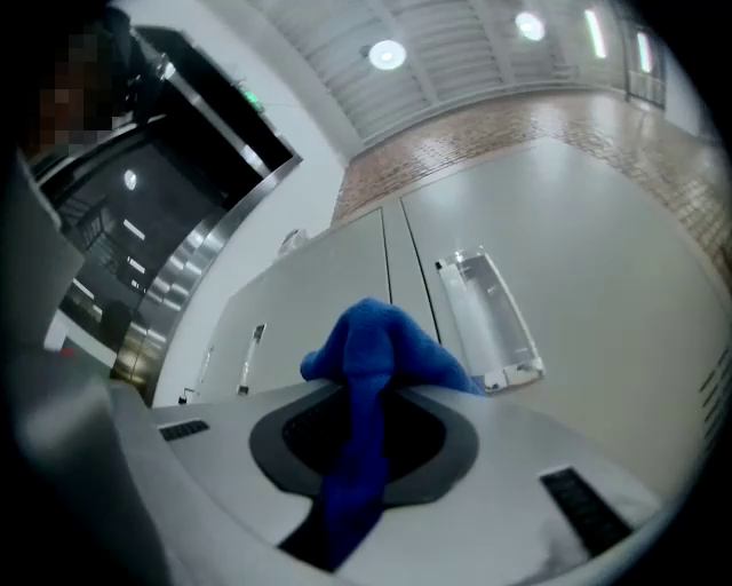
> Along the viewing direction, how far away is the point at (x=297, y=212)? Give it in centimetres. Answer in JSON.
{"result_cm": 106.8}
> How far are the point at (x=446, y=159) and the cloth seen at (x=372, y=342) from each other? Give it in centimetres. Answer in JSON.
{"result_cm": 157.0}
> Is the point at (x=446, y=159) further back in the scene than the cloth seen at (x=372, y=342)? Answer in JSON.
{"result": true}
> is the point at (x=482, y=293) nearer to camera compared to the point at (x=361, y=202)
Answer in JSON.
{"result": true}
